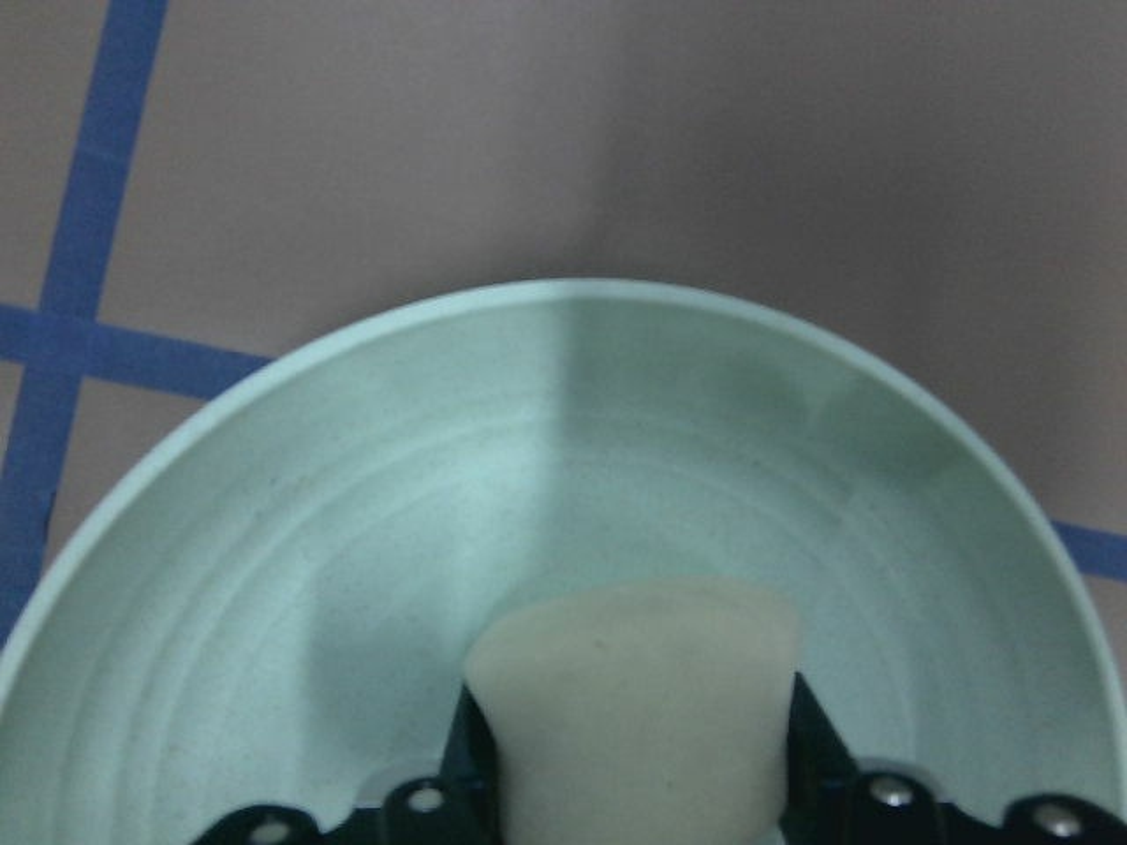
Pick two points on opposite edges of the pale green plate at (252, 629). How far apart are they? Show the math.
True size ~ 16.3 cm
Edge pixels: (50, 574), (1054, 537)
Size in the image = sqrt((1054 - 50)**2 + (574 - 537)**2) = 1005 px
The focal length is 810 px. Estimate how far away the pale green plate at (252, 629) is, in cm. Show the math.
Depth = focal length * true size / size in the image = 810 * 16.3 / 1005 = 13.1 cm
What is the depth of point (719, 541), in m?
0.158
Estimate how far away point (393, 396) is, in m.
0.138
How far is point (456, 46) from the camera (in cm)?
15.3
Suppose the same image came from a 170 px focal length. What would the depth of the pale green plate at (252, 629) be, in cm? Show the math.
Depth = focal length * true size / size in the image = 170 * 16.3 / 1005 = 2.8 cm
